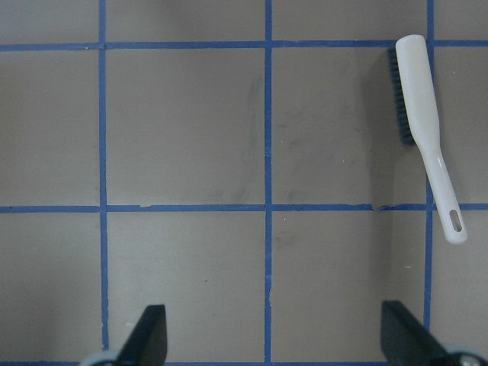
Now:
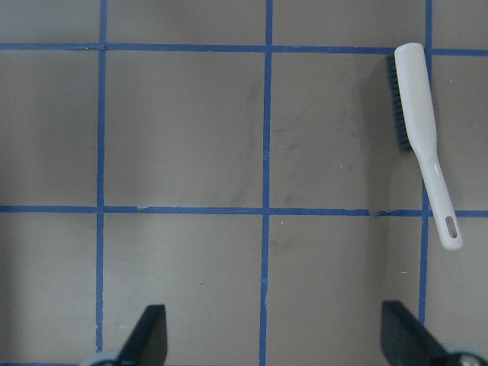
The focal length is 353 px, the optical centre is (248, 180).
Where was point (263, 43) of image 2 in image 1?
[263, 39]
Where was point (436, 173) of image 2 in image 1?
[439, 166]
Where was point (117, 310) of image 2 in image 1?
[123, 308]
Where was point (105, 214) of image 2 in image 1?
[108, 213]
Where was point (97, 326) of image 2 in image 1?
[103, 324]
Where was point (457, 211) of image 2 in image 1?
[461, 204]
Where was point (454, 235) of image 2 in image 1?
[459, 229]
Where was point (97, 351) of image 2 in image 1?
[104, 349]
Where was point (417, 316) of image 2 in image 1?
[421, 313]
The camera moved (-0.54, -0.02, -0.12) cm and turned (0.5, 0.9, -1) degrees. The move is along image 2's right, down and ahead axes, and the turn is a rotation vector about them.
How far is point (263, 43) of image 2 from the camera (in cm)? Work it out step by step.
Match in image 1: (263, 39)
Lens distortion: small
Without the rotation = (263, 39) rotated by (-0.5, -0.9, 1) degrees = (260, 43)
Parallax in x = 260 − 263 = -3 px, too small to triangulate
Depth by eye ≈ 51.8 cm
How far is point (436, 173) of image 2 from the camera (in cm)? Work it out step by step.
Match in image 1: (439, 166)
Lens distortion: small
Without the rotation = (439, 166) rotated by (-0.5, -0.9, 1) degrees = (432, 172)
Parallax in x = 432 − 436 = -4 px, too small to triangulate
Depth by eye ≈ 46.4 cm
